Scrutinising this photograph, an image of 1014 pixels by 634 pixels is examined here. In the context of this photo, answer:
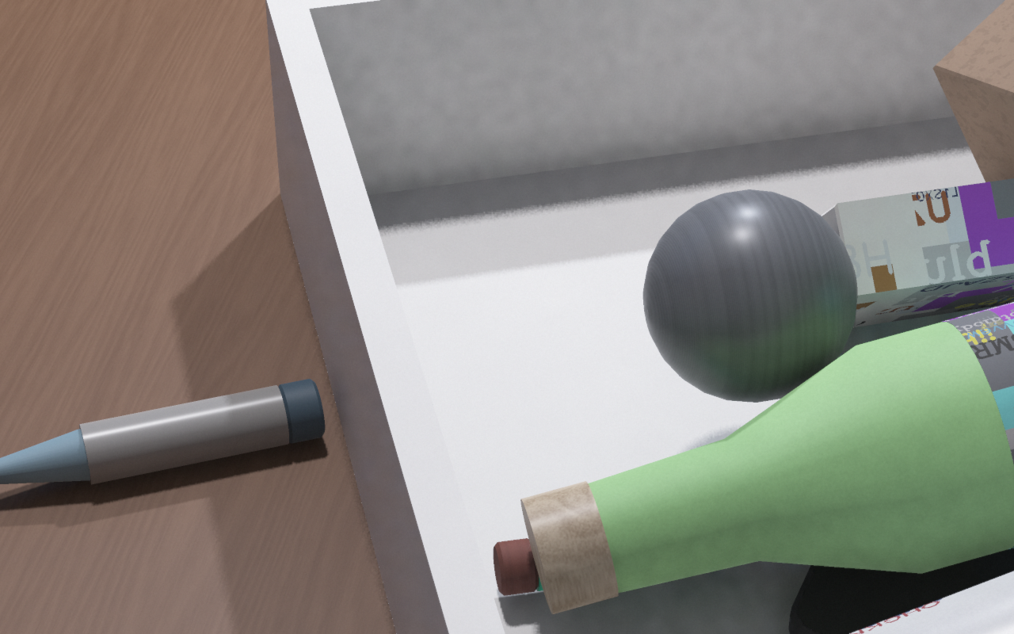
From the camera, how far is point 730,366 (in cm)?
59.7

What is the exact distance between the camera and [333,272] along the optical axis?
628 mm

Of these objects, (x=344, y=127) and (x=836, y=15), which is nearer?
(x=344, y=127)

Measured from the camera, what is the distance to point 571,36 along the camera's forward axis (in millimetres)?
730

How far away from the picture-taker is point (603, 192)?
0.751 m

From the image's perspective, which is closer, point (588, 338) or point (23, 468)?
point (23, 468)

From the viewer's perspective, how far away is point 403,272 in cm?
71.8

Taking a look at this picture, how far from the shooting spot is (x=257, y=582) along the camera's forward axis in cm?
61.7

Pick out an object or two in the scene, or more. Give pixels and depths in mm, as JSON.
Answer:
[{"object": "ball", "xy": [749, 295], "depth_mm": 589}]

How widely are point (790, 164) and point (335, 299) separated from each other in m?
0.197

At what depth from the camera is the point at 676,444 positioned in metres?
0.655

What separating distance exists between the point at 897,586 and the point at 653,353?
120mm

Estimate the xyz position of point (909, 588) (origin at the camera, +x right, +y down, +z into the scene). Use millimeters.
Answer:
(104, 70, 599)

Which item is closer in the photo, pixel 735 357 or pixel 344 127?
pixel 735 357

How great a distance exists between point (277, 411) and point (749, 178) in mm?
194

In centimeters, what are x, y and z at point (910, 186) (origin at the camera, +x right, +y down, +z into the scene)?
(13.1, -4.2, 75.3)

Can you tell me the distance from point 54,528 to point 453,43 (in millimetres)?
199

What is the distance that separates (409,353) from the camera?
0.574m
